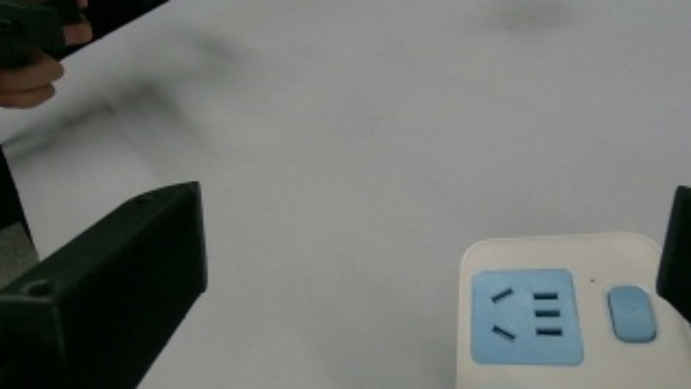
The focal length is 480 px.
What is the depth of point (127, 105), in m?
0.413
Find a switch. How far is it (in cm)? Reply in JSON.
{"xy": [628, 313], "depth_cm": 14.8}
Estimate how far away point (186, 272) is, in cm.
8.7
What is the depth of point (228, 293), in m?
0.237
